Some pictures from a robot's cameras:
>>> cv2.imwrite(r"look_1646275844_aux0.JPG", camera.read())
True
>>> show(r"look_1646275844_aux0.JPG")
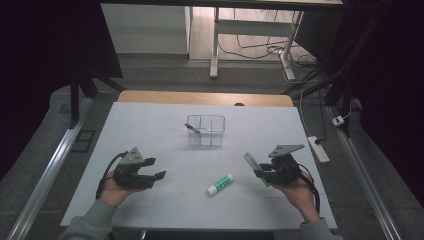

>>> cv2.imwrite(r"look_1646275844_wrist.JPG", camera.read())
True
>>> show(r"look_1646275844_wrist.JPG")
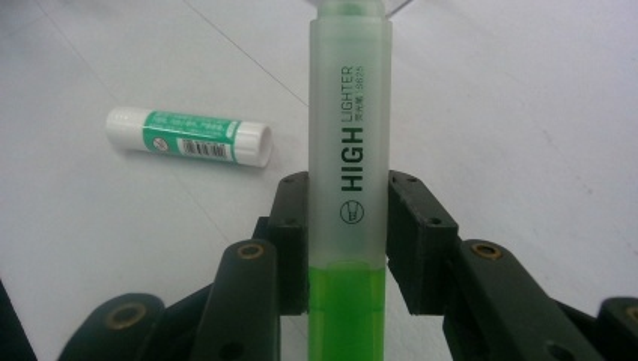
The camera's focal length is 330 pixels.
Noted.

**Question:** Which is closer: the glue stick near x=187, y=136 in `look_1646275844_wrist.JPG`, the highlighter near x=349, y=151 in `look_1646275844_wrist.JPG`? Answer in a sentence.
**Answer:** The highlighter is nearer.

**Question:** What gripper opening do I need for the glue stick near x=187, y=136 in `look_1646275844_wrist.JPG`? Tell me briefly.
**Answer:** 2.4 cm or so.

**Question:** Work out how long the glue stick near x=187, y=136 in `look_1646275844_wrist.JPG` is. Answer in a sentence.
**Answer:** I make the glue stick near x=187, y=136 in `look_1646275844_wrist.JPG` about 9.7 cm.

